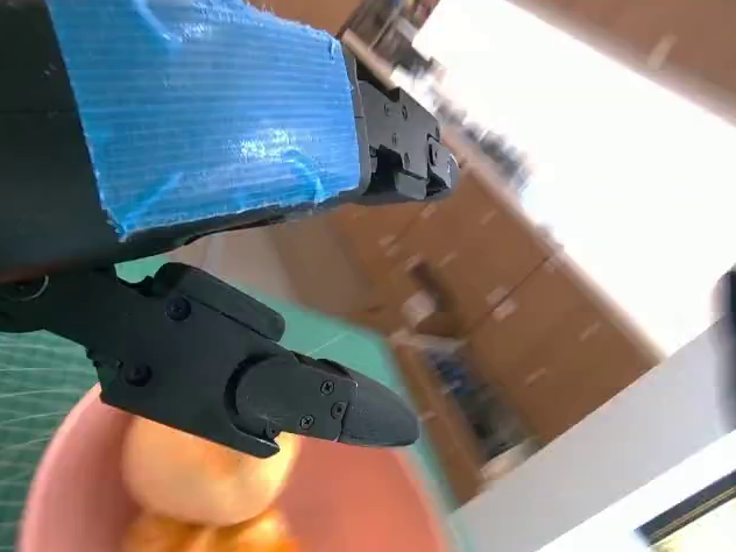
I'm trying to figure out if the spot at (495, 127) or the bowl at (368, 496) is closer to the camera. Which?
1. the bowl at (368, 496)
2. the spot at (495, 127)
1.

